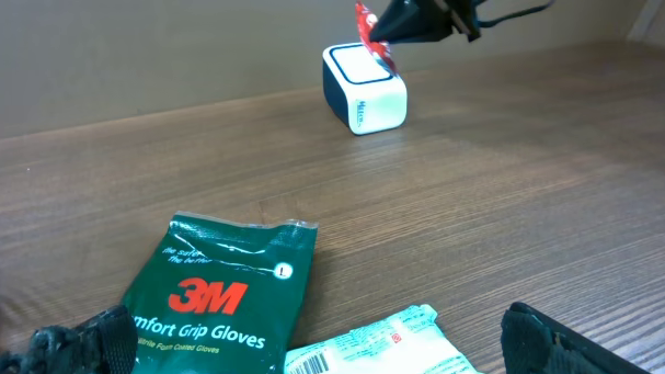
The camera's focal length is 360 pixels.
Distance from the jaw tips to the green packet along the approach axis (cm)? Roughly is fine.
13 cm
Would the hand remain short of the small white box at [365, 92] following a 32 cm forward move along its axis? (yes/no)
yes
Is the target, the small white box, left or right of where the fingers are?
right
